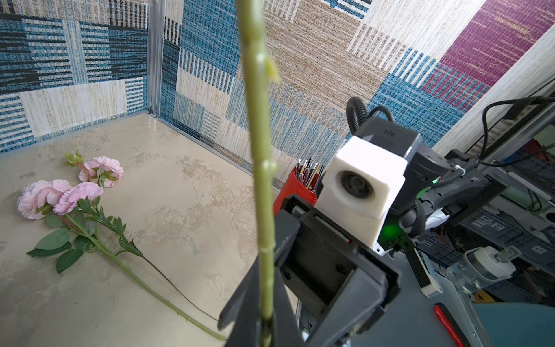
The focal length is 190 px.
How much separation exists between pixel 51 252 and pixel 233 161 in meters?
0.516

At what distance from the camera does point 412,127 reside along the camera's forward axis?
53.1 cm

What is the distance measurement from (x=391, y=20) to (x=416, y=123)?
0.807ft

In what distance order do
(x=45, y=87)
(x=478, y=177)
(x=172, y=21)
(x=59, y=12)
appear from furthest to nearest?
(x=172, y=21) → (x=45, y=87) → (x=59, y=12) → (x=478, y=177)

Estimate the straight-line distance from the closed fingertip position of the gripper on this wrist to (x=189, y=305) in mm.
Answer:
355

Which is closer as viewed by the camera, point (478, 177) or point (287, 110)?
point (478, 177)

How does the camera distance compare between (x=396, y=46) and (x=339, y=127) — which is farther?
(x=339, y=127)

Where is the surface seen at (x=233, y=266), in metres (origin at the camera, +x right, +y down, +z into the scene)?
(-0.080, 0.209, 0.443)

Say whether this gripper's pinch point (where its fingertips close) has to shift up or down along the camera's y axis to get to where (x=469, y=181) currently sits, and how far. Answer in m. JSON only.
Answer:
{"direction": "up", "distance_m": 0.030}

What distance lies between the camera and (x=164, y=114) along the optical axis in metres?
0.804

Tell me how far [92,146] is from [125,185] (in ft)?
0.540

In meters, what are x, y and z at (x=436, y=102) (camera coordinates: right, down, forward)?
(0.427, -0.156, 0.490)

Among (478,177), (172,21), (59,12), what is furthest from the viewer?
(172,21)

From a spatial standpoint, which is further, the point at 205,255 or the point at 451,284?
the point at 451,284

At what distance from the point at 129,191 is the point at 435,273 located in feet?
3.074

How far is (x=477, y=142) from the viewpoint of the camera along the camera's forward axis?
499mm

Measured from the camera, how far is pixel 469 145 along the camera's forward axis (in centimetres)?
51.0

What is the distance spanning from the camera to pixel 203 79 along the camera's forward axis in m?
0.676

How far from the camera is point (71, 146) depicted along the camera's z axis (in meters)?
0.509

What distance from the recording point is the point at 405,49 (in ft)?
1.511

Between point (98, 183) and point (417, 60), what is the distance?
0.789 m

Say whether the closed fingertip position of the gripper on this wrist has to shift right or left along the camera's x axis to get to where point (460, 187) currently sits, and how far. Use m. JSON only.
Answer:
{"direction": "right", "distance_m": 0.331}

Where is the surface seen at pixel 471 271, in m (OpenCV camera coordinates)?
(0.678, 0.323, 0.647)

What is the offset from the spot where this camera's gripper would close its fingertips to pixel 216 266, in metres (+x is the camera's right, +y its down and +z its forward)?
(-0.116, 0.152, 0.333)

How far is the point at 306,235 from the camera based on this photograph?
0.517 feet

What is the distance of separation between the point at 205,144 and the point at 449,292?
38.33 inches

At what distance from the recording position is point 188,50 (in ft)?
2.128
